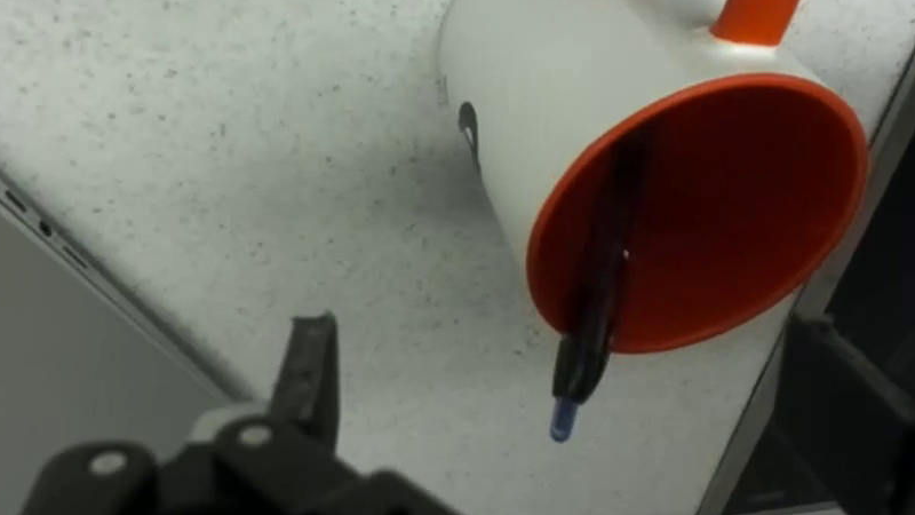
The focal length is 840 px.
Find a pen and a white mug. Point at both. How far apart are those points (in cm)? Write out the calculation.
Pen: at (599, 300), depth ~ 21.5 cm
White mug: at (562, 61), depth ~ 19.8 cm
Offset across the image ~ 5.9 cm
Depth offset = 21.5 - 19.8 = 1.7 cm
Distance = sqrt(offset across the image**2 + depth offset**2) = sqrt(5.9**2 + 1.7**2) = 6.1 cm
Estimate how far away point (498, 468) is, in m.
0.428
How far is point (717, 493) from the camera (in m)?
0.475
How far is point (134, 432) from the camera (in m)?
0.330
